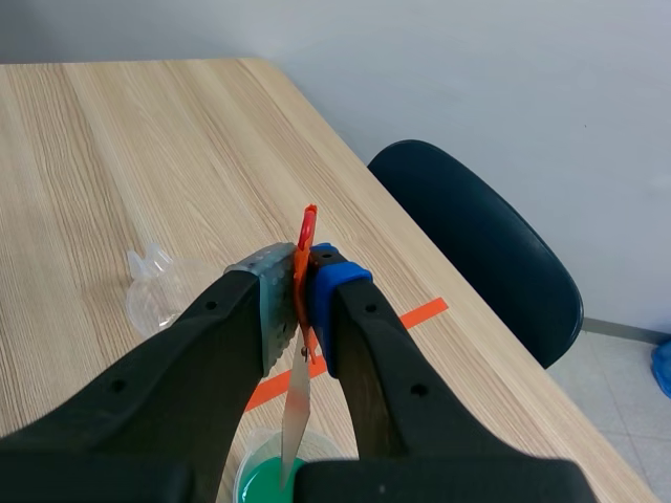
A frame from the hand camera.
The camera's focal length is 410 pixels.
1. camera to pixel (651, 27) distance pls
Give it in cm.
Around 79.4 cm.
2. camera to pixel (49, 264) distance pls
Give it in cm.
Around 45.1 cm.
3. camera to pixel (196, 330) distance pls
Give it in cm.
Around 7.9 cm.
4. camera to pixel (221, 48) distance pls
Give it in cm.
Around 84.6 cm.
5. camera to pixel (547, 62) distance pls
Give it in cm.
Around 84.9 cm.
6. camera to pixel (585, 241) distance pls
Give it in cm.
Around 124.8 cm.
